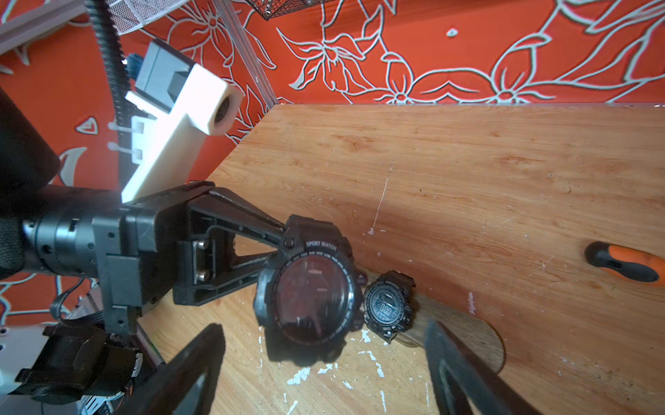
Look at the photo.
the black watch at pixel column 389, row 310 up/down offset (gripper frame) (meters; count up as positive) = -0.117
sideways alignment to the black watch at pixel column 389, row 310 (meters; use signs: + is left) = -0.066
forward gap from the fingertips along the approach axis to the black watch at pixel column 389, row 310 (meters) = 0.110
